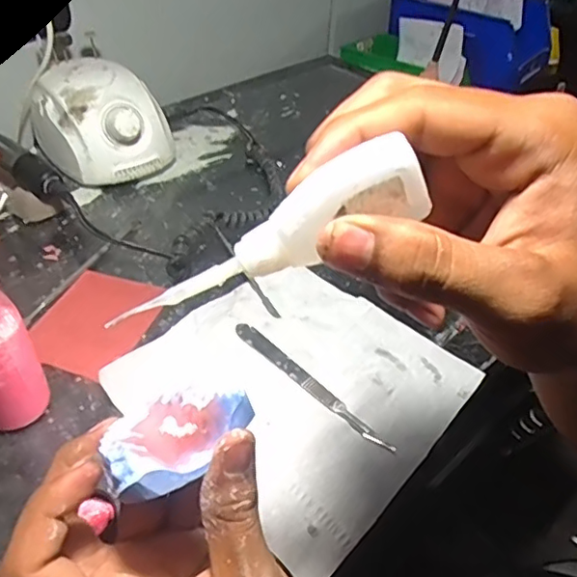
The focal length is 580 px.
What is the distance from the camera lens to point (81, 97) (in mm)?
525

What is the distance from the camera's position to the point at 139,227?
0.502m

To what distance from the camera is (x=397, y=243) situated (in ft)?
0.576

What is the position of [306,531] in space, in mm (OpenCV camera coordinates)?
(10, 130, 309)

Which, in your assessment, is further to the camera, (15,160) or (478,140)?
(15,160)

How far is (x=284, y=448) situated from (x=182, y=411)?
110 millimetres

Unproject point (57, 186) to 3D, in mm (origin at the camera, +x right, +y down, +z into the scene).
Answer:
(-192, -84, 480)

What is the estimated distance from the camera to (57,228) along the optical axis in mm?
498

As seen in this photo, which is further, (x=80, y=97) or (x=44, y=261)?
(x=80, y=97)

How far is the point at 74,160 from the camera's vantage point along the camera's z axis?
52.9 centimetres

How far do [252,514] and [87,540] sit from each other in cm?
7.8

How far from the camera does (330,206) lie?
17.8cm

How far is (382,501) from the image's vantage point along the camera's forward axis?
0.330 meters

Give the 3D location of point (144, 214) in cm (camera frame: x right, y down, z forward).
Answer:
(-13.0, -6.6, 52.0)

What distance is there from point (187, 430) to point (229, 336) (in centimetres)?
16.2

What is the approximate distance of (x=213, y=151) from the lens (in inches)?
23.94

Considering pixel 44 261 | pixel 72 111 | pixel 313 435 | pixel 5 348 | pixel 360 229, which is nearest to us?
pixel 360 229

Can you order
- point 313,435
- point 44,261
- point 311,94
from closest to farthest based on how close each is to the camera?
point 313,435 → point 44,261 → point 311,94

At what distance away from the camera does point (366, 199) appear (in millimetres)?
180

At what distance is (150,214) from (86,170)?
0.074 metres

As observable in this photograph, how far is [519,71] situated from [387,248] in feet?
2.441

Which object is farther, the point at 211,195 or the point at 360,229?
the point at 211,195

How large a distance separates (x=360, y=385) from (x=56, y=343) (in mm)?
208
